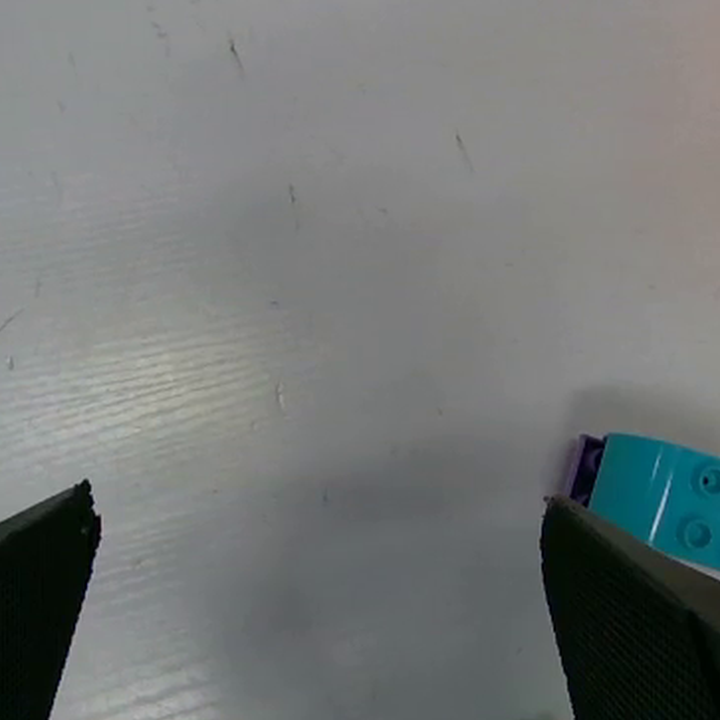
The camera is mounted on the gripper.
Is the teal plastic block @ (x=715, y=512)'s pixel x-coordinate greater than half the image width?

Yes

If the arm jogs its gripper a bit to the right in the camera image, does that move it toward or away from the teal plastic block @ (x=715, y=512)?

Toward

